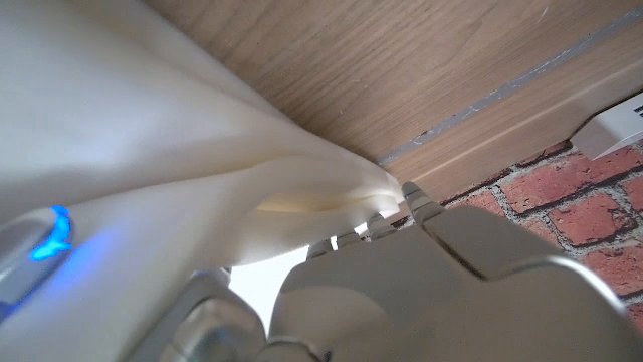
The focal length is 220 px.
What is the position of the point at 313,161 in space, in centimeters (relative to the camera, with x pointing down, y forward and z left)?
(-1.3, 12.3, 0.2)

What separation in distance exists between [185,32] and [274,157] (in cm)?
5.5

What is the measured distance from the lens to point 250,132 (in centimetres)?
10.1

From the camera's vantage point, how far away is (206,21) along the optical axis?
81 mm

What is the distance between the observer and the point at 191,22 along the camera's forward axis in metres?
0.079

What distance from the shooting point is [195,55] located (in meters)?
0.083

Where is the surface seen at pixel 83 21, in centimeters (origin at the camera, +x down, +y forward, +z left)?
(-4.4, 6.5, 6.8)

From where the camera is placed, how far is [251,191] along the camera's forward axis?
0.335 ft

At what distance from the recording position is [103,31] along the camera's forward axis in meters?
0.068

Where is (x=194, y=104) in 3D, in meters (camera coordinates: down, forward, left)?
(-0.029, 0.086, 0.047)

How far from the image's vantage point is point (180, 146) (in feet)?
0.294

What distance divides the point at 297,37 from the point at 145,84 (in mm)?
60

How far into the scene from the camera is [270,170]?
0.108m

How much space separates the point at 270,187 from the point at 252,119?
0.098 ft

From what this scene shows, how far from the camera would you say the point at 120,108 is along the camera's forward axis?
7.6 centimetres

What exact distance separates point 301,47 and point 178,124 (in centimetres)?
6.0

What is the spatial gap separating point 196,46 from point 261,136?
38mm
